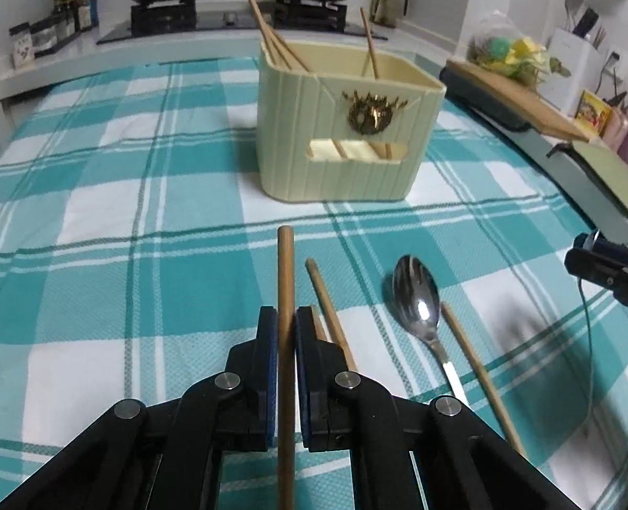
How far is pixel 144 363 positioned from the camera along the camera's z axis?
175mm

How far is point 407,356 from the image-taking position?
211mm

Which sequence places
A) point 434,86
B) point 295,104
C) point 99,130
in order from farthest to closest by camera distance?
point 99,130 → point 434,86 → point 295,104

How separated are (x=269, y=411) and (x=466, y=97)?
2.266 feet

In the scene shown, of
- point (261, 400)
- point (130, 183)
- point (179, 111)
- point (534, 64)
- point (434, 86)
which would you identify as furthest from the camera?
point (534, 64)

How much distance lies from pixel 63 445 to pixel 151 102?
46.2 cm

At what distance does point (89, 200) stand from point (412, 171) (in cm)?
31.9

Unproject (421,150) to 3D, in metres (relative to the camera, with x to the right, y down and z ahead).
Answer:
(0.102, -0.096, 0.283)

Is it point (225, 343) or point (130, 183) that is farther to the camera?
point (130, 183)

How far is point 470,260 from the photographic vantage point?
0.284 metres

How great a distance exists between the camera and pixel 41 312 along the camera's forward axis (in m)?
0.175

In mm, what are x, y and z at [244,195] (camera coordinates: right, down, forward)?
(-64, -55, 293)

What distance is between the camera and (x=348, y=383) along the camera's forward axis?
7.6 centimetres

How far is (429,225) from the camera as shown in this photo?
1.005 ft

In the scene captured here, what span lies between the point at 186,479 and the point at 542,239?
1.367 feet

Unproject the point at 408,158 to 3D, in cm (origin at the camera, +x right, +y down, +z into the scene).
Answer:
(9.0, -8.8, 28.5)

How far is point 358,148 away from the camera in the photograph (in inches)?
11.16

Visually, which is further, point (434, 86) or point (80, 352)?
point (434, 86)

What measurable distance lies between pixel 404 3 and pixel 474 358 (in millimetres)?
1225

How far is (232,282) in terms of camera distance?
0.751 feet

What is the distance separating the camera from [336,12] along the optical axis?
750mm

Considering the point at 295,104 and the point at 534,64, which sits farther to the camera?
the point at 534,64

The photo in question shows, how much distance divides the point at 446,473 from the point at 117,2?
1.328 metres
